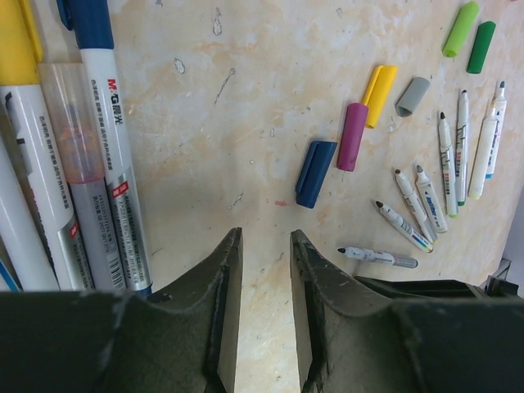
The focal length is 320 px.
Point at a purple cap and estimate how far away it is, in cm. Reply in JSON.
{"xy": [357, 110], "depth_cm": 19.4}
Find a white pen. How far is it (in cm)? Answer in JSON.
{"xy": [412, 200], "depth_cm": 27.3}
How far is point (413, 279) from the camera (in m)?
0.34
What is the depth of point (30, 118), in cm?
9.5
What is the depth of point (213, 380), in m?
0.07
